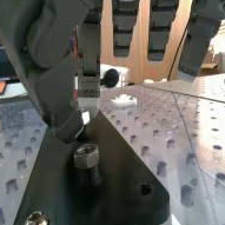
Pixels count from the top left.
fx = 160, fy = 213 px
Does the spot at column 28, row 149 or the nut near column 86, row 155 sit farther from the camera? The spot at column 28, row 149
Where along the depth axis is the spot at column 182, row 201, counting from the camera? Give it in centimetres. 8.1 centimetres
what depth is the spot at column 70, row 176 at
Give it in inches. 3.9 inches
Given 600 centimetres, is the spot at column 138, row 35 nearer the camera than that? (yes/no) Yes
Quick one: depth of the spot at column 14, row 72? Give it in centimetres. 102.1 centimetres
